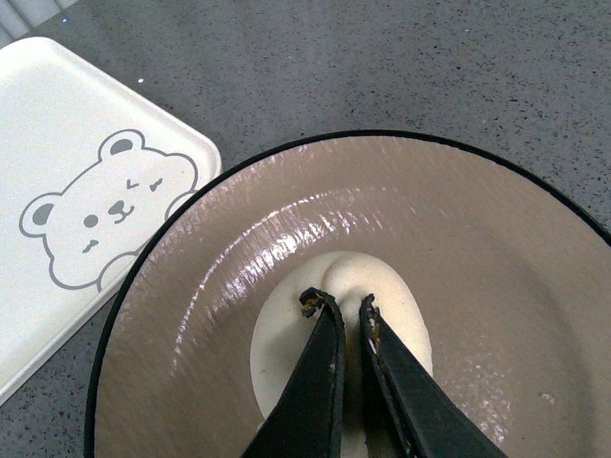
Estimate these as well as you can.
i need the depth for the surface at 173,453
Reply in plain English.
The distance between the lens and the surface at 173,453 is 0.152 m.

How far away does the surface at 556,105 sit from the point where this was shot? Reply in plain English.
In this image, the depth of the surface at 556,105 is roughly 0.259 m.

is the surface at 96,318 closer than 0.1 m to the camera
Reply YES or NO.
NO

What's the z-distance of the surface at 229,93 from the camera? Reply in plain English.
The surface at 229,93 has a depth from the camera of 0.312 m.

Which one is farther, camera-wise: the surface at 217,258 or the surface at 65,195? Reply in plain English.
Comparing the surface at 217,258 with the surface at 65,195, the object at greater depth is the surface at 65,195.

